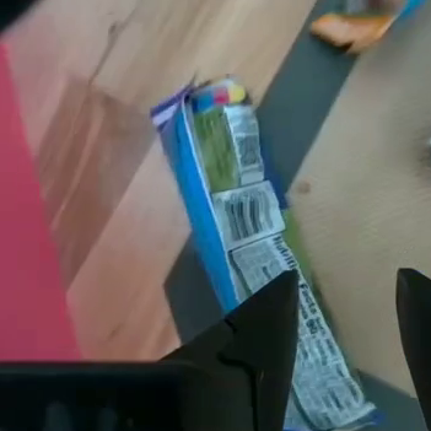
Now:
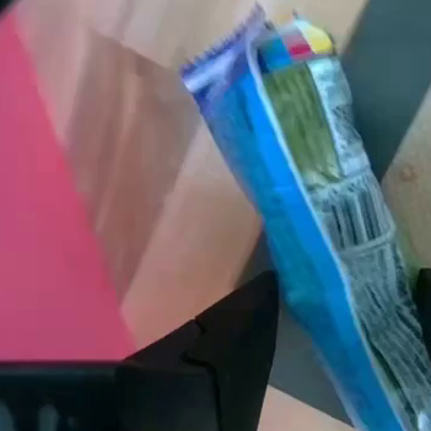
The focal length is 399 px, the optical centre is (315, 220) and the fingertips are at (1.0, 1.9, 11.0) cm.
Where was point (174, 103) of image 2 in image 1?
[131, 129]
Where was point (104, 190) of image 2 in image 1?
[64, 194]
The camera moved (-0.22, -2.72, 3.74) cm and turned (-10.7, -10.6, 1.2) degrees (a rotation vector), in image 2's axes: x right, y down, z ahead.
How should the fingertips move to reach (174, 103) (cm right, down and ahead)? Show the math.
In image 1: (131, 129)
Lens distortion: small
Without the rotation = (131, 129) rotated by (10.7, 10.6, -1.2) degrees = (204, 58)
Disparity in y = 58 − 103 = -45 px
Pixels from centre = 58 − 220 = -162 px
Depth = (focal length × move down − pixels from centre × move ahead) / disparity = (399 × (-2.72) − (-162) × 3.74) / (-45) = (-1085.28 − (-605.88)) / (-45) = -479.4 / (-45) = 10.7 cm
Right of the camera = (x − centre x) × depth / focal length = (174 − 315) × 10.7 / 399 = -3.8 cm
Down from the camera = (y − centre y) × depth / focal length = (103 − 220) × 10.7 / 399 = -3.1 cm
Offset = (right, down, depth) − fingertips = (-3.8, -3.1, 10.7) − (1.0, 1.9, 11.0) = (-4.8, -5.0, -0.3) cm
Is that point where the fingertips would close? no
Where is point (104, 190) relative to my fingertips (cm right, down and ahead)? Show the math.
In image 1: (64, 194)
Lens distortion: small
Without the rotation = (64, 194) rotated by (10.7, 10.6, -1.2) degrees = (151, 127)
Disparity in y = 127 − 190 = -63 px
Pixels from centre = 127 − 220 = -93 px
Depth = (focal length × move down − pixels from centre × move ahead) / disparity = (399 × (-2.72) − (-93) × 3.74) / (-63) = (-1085.28 − (-347.82)) / (-63) = -737.46 / (-63) = 11.7 cm
Right of the camera = (x − centre x) × depth / focal length = (104 − 315) × 11.7 / 399 = -6.2 cm
Down from the camera = (y − centre y) × depth / focal length = (190 − 220) × 11.7 / 399 = -0.9 cm
Offset = (right, down, depth) − fingertips = (-6.2, -0.9, 11.7) − (1.0, 1.9, 11.0) = (-7.2, -2.8, 0.7) cm
Is that point where the fingertips would close? no
